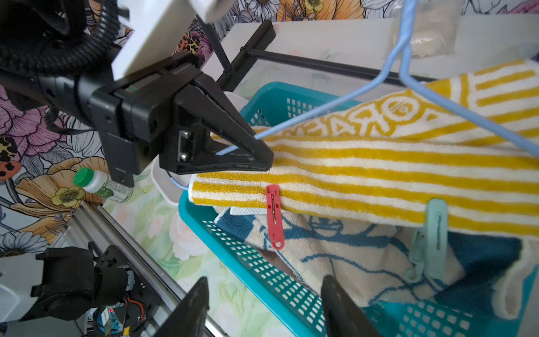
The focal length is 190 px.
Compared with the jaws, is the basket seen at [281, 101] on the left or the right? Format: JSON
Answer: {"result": "right"}
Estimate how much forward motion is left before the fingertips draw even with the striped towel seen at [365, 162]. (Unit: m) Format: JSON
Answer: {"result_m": 0.100}
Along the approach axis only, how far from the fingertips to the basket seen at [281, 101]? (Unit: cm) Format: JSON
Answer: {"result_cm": 29.3}
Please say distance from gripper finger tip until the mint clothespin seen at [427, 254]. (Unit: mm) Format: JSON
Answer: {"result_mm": 152}
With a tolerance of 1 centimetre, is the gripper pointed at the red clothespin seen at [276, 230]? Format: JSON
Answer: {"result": false}
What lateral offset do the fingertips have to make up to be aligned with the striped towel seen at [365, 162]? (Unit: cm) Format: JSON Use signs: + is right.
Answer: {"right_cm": 9.2}
